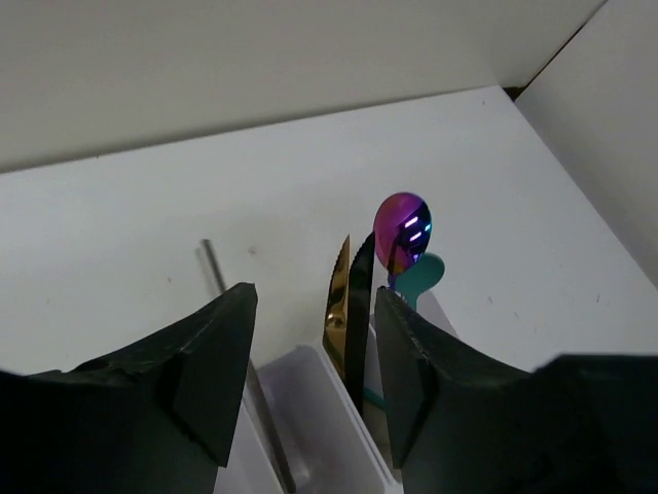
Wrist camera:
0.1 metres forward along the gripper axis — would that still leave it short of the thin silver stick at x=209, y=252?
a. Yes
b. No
a
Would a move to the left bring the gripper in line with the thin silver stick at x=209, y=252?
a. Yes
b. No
a
